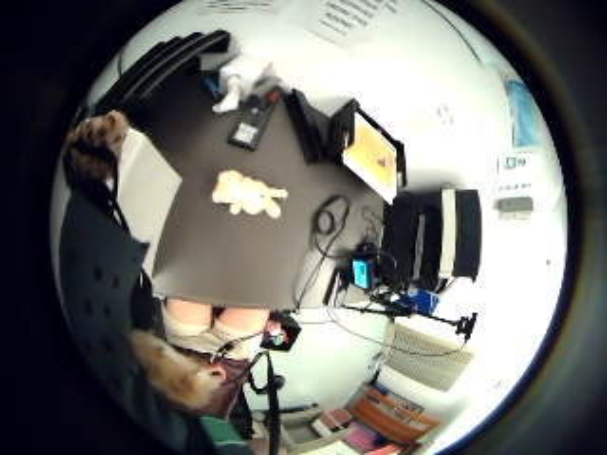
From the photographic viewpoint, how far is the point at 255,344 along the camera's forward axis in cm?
41.4

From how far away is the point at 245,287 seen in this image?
1.148ft

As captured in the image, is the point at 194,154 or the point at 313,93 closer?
the point at 194,154

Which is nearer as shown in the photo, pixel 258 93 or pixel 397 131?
pixel 258 93

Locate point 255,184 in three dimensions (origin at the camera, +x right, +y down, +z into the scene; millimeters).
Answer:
(-120, -78, 308)

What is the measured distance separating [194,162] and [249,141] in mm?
161

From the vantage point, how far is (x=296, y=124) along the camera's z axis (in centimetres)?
44.9

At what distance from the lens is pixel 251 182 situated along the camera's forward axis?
0.304 metres

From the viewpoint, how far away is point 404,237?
794 mm

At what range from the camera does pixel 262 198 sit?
1.086ft

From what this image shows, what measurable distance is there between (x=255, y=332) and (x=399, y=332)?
8.607 ft

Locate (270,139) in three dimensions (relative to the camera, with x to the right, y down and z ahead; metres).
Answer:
(-0.118, -0.250, 0.403)

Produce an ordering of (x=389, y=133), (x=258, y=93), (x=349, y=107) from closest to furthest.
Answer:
(x=258, y=93), (x=349, y=107), (x=389, y=133)

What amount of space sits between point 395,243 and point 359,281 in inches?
20.00

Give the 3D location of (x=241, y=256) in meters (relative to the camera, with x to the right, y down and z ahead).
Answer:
(-0.175, 0.100, 0.351)

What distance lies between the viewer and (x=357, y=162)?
0.431 metres

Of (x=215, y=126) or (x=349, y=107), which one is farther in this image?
(x=349, y=107)

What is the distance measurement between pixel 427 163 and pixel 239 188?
906 millimetres

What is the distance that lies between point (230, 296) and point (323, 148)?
54.5cm

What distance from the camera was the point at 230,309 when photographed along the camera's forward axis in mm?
443

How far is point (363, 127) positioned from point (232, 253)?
0.610 meters

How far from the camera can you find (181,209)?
281mm

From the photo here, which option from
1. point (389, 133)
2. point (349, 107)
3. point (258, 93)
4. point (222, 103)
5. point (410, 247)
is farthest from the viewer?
point (410, 247)
